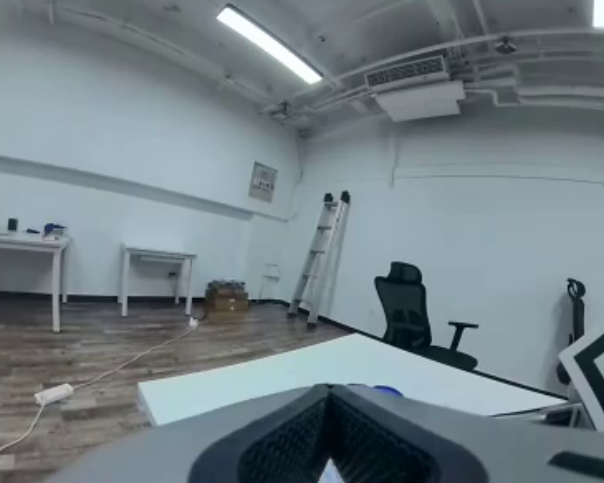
Guess how far the spot at column 124, row 379 is from the lens.
Maybe 1.26 m.
Guess how far the spot at column 507, row 144 is from the lens.
Maybe 2.06 m.
Guess how far the spot at column 207, row 247 is from the lens.
Maybe 3.37 m.
Guess how far the spot at column 323, row 118 is from the lens.
Maybe 3.76 m.
Guess how far the spot at column 384, row 47 is from the lens.
Maybe 2.37 m.
